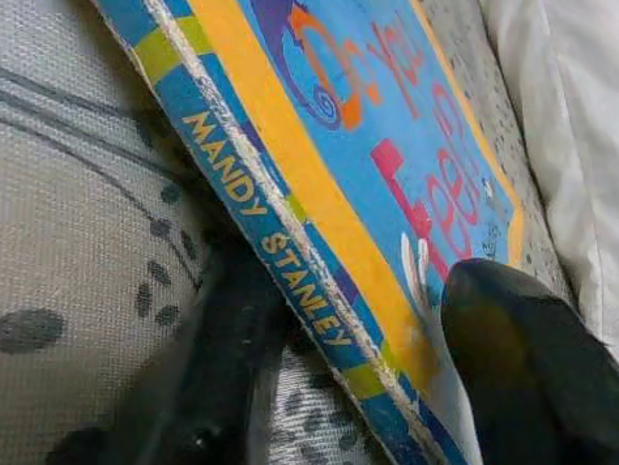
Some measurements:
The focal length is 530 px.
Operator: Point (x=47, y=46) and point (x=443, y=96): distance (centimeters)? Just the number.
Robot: 15.0
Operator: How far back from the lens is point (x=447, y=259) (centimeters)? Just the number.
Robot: 13.8
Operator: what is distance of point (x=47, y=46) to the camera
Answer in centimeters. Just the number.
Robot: 7.4
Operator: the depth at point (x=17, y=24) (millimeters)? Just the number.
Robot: 71
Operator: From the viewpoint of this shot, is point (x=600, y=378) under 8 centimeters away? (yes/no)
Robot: yes
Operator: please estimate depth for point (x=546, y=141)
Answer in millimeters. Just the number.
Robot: 344
